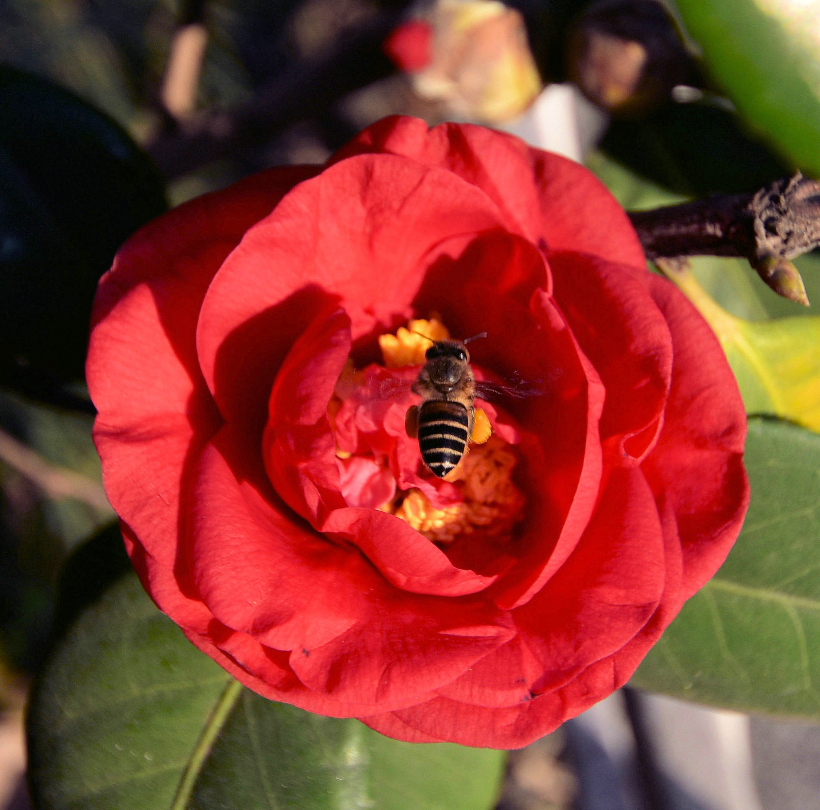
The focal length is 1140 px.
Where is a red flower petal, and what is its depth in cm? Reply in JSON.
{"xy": [165, 334], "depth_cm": 10.4}
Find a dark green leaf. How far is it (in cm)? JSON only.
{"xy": [693, 150], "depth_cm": 15.2}
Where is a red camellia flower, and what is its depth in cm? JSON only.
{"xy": [338, 472], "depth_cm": 10.2}
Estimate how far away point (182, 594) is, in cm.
10.0
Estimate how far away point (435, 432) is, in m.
0.114
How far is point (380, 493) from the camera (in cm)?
11.8
